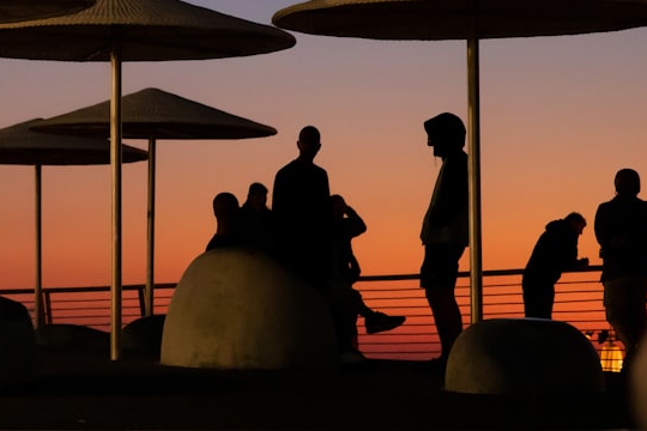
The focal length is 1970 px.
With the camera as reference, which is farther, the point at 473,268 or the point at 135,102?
the point at 135,102

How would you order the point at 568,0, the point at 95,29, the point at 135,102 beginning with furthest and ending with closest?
the point at 135,102 > the point at 95,29 > the point at 568,0

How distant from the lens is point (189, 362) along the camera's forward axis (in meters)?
14.2

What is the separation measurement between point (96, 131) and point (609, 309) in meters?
9.07

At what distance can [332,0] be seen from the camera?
45.7 ft

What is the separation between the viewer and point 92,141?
24826 millimetres

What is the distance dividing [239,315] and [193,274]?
1.75 feet

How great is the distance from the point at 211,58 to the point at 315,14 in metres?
2.95

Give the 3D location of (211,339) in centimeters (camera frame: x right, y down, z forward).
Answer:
(-80, 89, 1408)

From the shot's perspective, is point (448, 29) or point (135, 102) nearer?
point (448, 29)

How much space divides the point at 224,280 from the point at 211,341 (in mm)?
477

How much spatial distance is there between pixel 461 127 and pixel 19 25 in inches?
155

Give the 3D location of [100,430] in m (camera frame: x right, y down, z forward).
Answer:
(-1.07, 1.03, 9.41)

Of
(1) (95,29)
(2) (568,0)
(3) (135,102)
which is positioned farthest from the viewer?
(3) (135,102)

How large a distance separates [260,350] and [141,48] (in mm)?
4598

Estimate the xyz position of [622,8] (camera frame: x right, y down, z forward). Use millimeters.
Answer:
(2164, -1499, 14407)

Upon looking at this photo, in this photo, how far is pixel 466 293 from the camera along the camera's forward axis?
20.8 metres

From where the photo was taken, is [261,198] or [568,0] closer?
[568,0]

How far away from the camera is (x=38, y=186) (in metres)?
26.5

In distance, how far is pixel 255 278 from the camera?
45.4 feet

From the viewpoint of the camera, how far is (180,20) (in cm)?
1570

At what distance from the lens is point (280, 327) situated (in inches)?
545

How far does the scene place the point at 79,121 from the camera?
22204 mm
